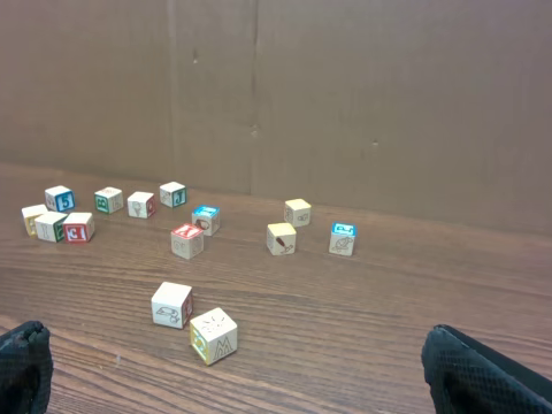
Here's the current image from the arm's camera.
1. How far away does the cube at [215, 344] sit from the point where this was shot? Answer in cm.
31.1
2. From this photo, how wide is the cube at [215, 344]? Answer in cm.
4.2
